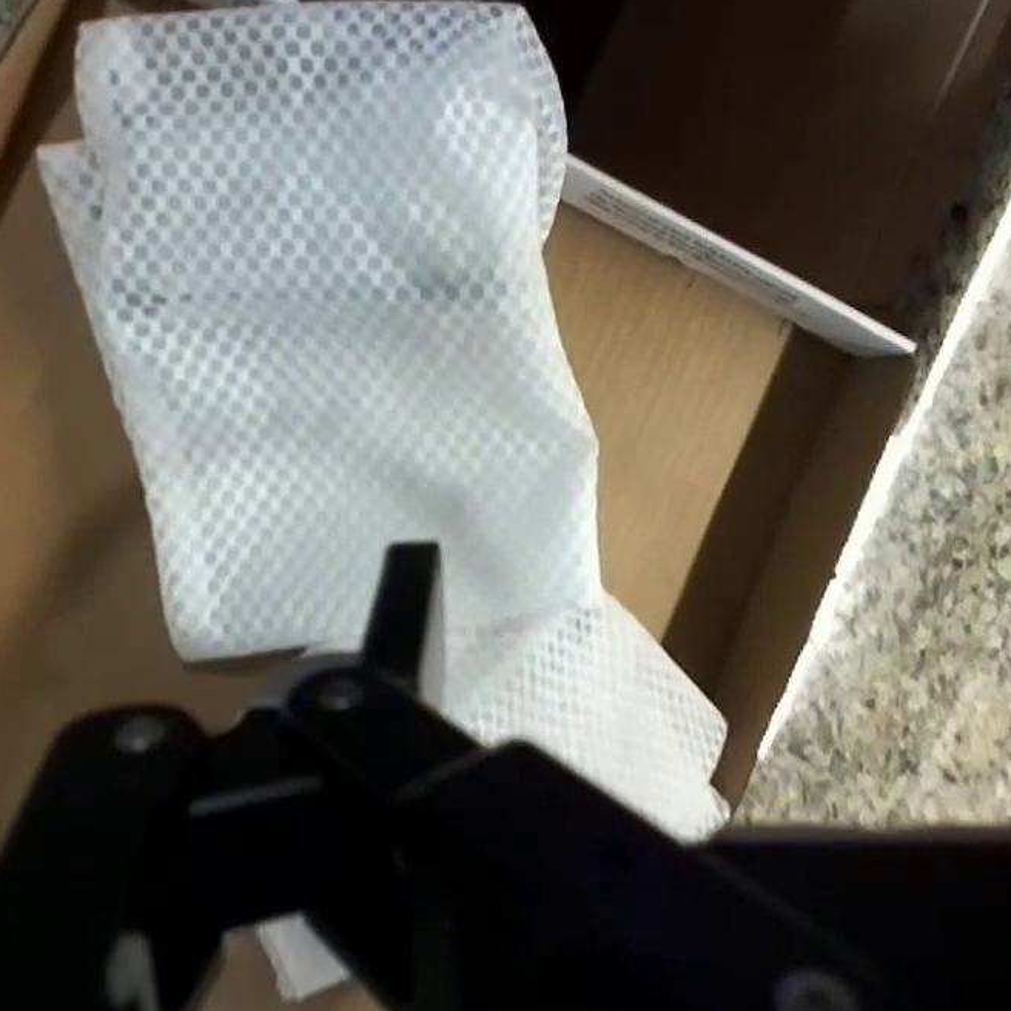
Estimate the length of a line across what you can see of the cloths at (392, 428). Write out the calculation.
True size ≈ 14.1 cm
Endpoints: (145, 493), (575, 381)
Size in pixels = √((575 − 145)² + (493 − 381)²) = 444 px
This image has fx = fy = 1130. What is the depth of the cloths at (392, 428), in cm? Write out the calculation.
Distance = focal length × true size ÷ size in pixels = 1130 × 14.1 ÷ 444 = 35.9 cm
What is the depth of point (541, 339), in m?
0.363
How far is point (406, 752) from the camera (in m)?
0.105
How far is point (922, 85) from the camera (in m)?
0.569
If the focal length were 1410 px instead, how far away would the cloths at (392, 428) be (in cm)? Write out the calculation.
Distance = focal length × true size ÷ size in pixels = 1410 × 14.1 ÷ 444 = 44.8 cm
